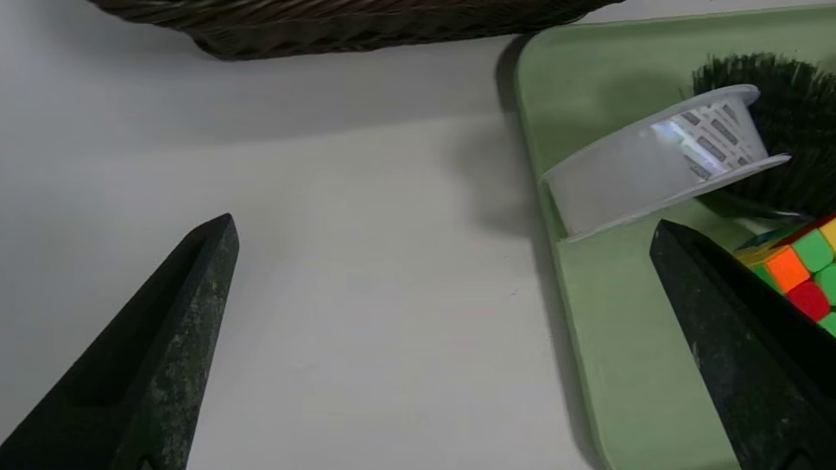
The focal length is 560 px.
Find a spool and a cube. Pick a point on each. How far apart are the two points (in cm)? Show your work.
Spool: at (661, 168), depth ≈ 22.7 cm
Cube: at (826, 274), depth ≈ 26.9 cm
Gap in the image plane ≈ 11.0 cm
Depth gap = 26.9 − 22.7 = 4.2 cm
Straight-line distance = √(gap in the image plane² + depth gap²) = √(11.0² + 4.2²) = 11.8 cm
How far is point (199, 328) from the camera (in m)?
0.10
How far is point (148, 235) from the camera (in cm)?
29.0
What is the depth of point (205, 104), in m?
0.31
